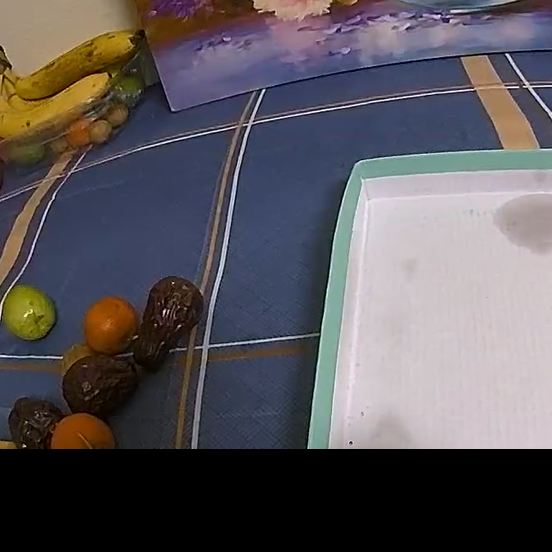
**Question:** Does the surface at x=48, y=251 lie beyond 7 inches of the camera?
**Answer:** Yes

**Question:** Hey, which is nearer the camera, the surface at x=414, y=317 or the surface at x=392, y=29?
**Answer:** surface at x=414, y=317

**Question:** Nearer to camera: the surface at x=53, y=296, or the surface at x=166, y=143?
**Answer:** surface at x=53, y=296

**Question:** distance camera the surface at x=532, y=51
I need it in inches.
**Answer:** 16.5

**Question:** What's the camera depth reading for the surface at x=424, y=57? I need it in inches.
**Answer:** 17.5

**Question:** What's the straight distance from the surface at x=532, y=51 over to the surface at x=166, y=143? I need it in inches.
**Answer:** 14.0

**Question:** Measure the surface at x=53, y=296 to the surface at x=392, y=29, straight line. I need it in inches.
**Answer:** 14.5

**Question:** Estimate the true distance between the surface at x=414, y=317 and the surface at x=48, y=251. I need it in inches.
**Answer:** 12.3

